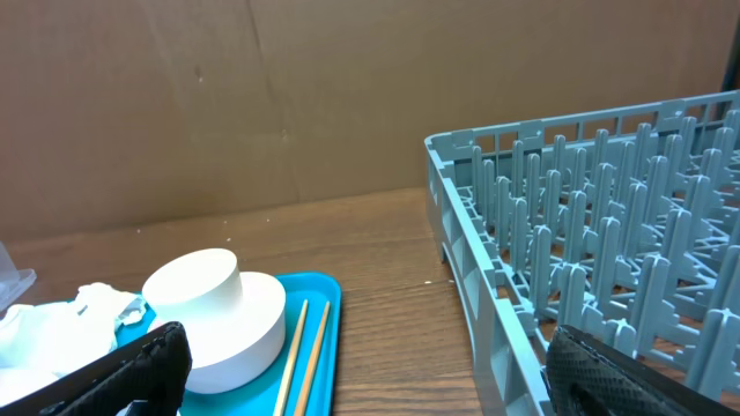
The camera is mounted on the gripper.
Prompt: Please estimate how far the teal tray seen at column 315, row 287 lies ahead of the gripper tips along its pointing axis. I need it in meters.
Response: 0.265

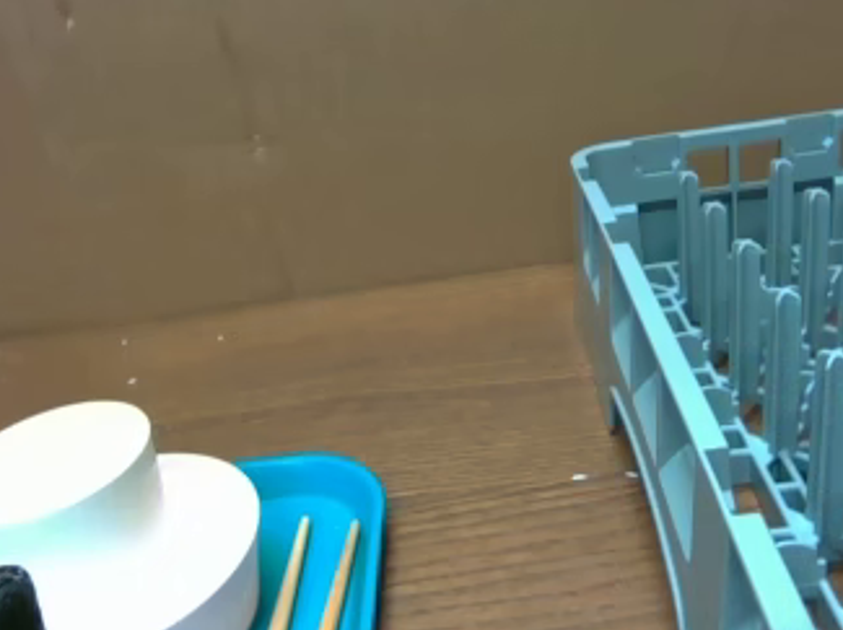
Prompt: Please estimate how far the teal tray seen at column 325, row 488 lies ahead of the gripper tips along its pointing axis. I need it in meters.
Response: 0.265

